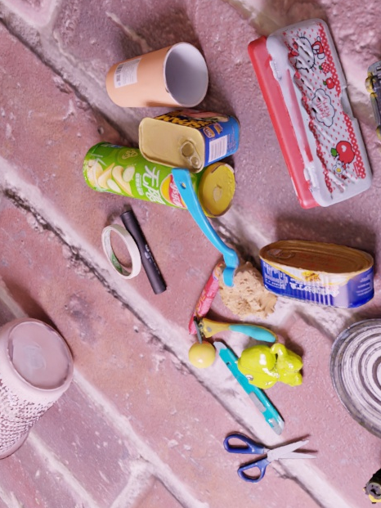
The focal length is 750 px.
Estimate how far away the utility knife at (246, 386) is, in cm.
108.6
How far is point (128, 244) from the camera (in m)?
1.123
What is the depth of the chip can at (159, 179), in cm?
101.0
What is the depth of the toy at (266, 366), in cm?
103.4
